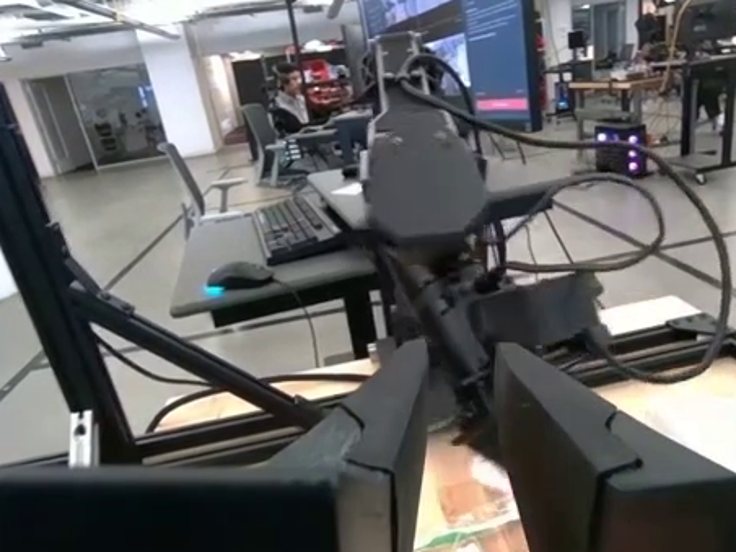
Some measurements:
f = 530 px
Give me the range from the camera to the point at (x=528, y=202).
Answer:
3.3 feet.
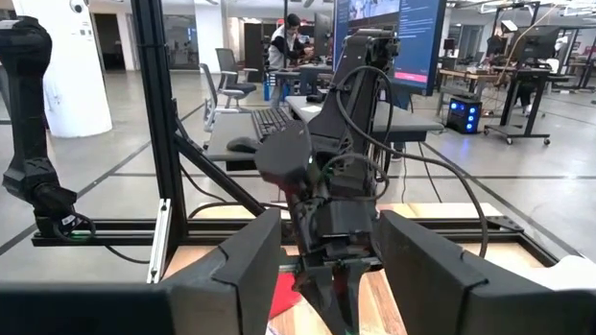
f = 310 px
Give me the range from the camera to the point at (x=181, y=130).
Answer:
1.8 feet.
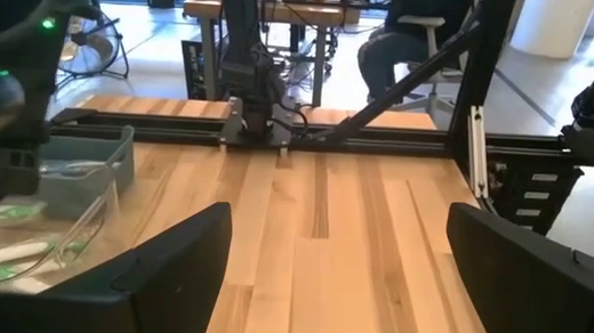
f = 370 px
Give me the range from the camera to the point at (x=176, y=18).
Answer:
13.2 feet.
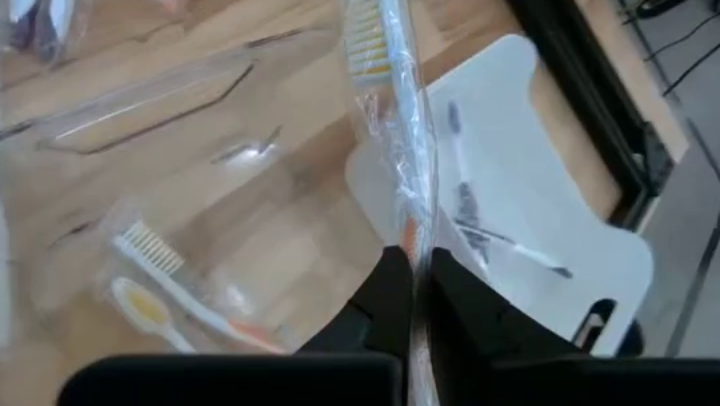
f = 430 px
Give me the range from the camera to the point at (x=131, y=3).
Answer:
0.8 feet.
